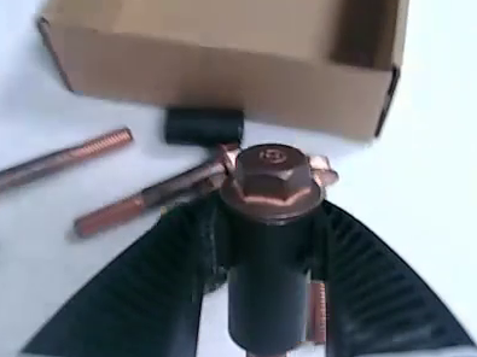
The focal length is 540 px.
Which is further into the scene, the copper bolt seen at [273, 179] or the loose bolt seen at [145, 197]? The loose bolt
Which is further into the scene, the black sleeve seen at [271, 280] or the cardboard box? The cardboard box
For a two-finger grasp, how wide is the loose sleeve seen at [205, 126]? 1.8 centimeters
